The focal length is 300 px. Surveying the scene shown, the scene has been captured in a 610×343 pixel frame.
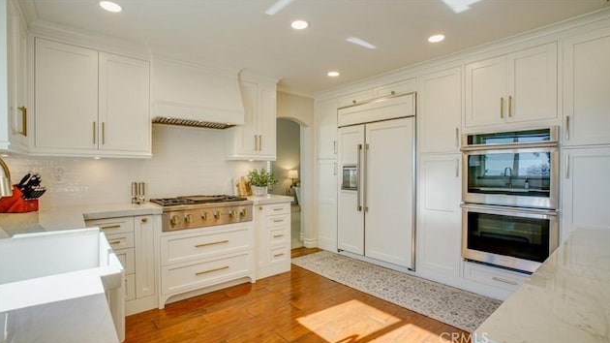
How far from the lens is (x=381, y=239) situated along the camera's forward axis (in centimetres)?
395

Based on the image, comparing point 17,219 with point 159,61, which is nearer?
point 17,219

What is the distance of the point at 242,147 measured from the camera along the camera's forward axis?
3.77m

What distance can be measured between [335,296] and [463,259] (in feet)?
4.55

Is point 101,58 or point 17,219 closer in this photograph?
point 17,219

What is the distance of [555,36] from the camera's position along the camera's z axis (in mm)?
2621

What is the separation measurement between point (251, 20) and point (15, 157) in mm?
2344

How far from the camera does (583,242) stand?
4.89 ft

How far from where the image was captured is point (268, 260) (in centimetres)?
367

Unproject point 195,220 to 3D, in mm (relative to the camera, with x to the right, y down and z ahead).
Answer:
(-1099, 490, 3026)

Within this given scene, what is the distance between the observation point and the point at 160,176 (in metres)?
3.42

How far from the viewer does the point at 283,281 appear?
3.52 metres

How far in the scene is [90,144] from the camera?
274 centimetres

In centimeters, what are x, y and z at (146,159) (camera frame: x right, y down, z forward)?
(-172, -13, 329)

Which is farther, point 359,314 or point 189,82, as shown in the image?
point 189,82

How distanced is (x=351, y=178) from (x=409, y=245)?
47.1 inches

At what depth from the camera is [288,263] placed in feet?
12.6

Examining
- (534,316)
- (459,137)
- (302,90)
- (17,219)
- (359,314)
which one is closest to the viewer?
(534,316)

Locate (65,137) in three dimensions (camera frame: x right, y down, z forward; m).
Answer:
(-2.08, -0.30, 2.63)

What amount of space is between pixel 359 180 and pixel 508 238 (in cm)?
186

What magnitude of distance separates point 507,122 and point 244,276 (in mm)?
3134

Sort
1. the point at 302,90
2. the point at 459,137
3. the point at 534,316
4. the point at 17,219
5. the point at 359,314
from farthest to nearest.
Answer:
the point at 302,90, the point at 459,137, the point at 359,314, the point at 17,219, the point at 534,316

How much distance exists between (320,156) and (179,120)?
225 centimetres
